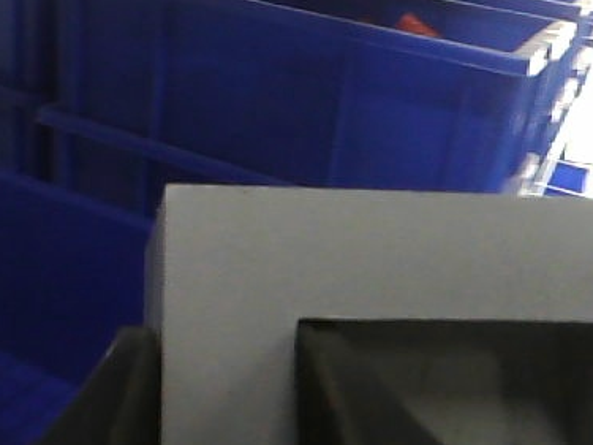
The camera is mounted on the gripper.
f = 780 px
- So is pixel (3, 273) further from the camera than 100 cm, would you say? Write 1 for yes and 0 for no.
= 0
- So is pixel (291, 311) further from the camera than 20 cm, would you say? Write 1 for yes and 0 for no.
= 0
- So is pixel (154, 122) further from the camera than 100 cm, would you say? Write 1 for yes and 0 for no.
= 0
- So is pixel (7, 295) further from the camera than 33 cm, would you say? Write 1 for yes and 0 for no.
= 1
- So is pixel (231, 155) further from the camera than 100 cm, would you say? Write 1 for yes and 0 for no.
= 0
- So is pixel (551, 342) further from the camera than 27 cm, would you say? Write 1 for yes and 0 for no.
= 0
